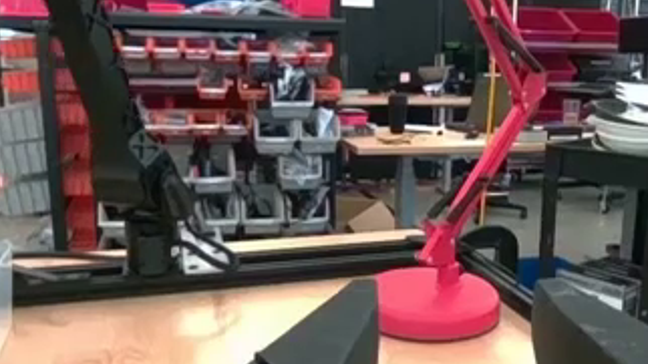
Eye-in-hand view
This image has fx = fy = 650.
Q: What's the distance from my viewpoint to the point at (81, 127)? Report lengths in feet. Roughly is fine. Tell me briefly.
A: Its depth is about 8 ft.
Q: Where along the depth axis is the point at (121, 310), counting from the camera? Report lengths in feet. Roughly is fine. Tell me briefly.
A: It's 2 ft away.
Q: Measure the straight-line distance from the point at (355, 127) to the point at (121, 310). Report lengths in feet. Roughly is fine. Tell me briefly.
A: ~6 ft
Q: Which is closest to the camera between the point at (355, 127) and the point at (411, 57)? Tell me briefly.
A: The point at (355, 127) is in front.
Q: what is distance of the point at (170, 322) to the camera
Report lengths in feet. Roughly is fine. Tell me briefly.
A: Roughly 2 ft.
